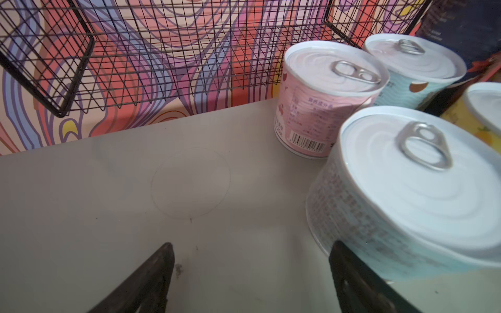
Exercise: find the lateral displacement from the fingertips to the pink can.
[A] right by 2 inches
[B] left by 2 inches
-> A
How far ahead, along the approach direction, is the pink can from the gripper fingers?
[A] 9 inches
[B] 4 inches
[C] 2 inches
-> C
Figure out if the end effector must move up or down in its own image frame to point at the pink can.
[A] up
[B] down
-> A
